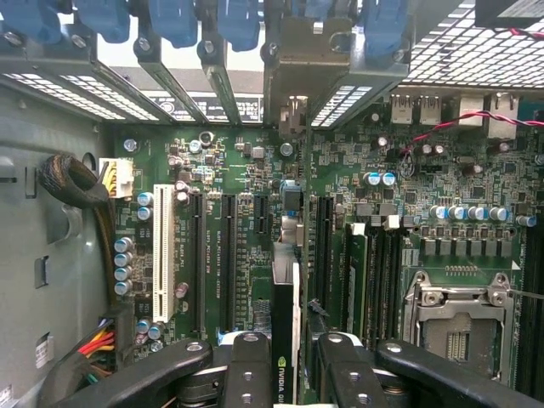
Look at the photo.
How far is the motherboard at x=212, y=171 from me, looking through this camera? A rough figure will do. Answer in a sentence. The motherboard at x=212, y=171 is at a depth of 22 centimetres.
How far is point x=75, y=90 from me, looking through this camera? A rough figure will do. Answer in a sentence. Point x=75, y=90 is at a depth of 14 centimetres.
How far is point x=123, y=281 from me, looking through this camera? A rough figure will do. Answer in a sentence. Point x=123, y=281 is at a depth of 21 centimetres.
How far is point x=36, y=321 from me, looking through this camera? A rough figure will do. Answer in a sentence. Point x=36, y=321 is at a depth of 16 centimetres.
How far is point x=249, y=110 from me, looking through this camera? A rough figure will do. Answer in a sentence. Point x=249, y=110 is at a depth of 21 centimetres.
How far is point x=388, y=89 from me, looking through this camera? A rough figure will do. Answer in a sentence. Point x=388, y=89 is at a depth of 13 centimetres.
